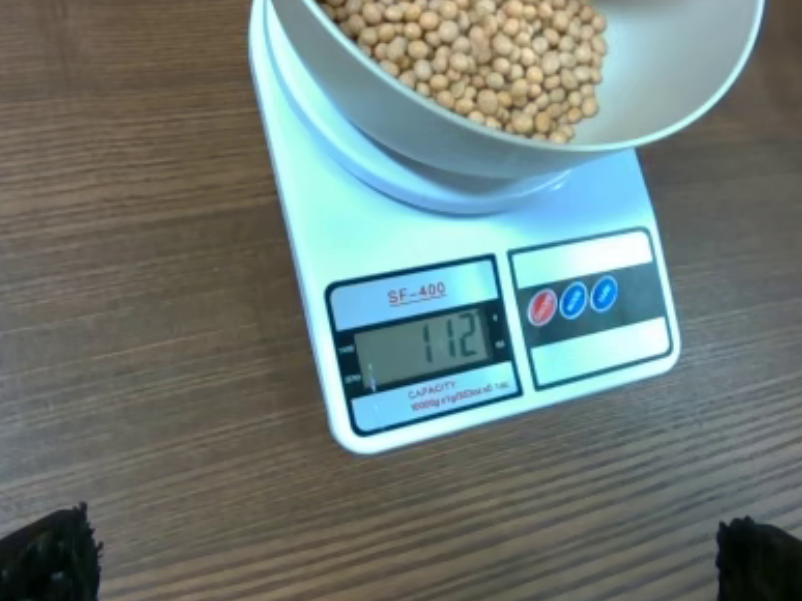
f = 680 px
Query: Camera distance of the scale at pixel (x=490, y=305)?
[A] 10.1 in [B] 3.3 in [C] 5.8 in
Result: [A]
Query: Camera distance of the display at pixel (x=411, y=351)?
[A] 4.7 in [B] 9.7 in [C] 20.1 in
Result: [B]
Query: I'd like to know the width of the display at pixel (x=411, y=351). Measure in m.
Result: 0.019 m
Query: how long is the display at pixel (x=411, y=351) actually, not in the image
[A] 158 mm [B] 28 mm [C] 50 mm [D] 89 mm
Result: [C]
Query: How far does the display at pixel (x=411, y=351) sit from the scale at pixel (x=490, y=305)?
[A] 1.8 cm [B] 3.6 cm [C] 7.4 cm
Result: [B]
